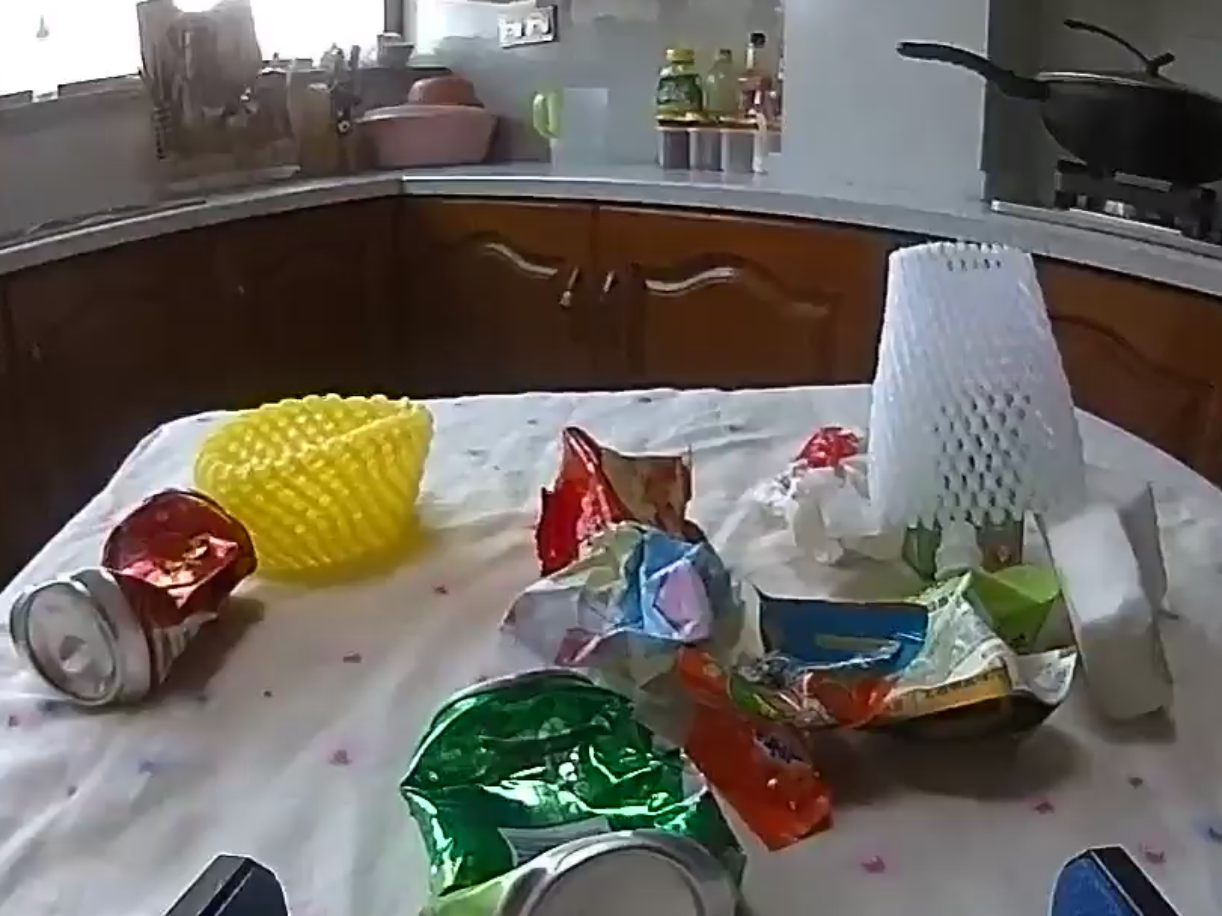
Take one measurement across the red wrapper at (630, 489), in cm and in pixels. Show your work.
Actual size ≈ 5.8 cm
Endpoints: (541, 503), (690, 480)
Apparent size = √((690 − 541)² + (503 − 480)²) = 151 px
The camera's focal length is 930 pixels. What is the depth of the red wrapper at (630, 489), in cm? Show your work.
Depth = focal length × actual size / apparent size = 930 × 5.8 / 151 = 35.7 cm
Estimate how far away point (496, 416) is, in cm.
57.6
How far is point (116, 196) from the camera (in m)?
1.409
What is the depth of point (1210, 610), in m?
0.369
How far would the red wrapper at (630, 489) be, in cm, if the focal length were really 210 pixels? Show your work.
Depth = focal length × actual size / apparent size = 210 × 5.8 / 151 = 8.1 cm
